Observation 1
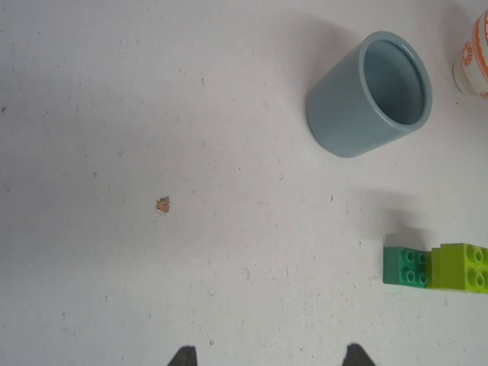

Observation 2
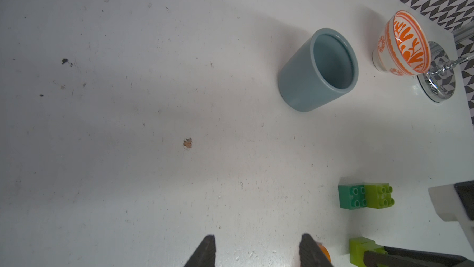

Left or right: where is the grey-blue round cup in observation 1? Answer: right
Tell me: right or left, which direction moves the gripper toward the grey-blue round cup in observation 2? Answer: right
